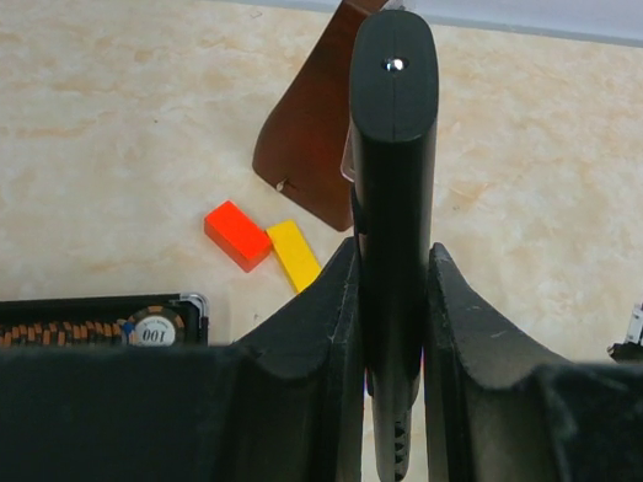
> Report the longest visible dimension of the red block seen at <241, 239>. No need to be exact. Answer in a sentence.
The maximum extent of the red block seen at <241, 239> is roughly 5 cm.
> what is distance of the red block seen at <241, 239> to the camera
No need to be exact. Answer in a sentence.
The distance from the camera to the red block seen at <241, 239> comes out to 41 cm.
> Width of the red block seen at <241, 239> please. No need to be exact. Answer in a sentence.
The span of the red block seen at <241, 239> from edge to edge is 3 cm.
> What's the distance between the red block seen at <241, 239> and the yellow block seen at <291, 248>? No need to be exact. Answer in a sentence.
Measured in 3D, the distance from the red block seen at <241, 239> to the yellow block seen at <291, 248> is 4 cm.
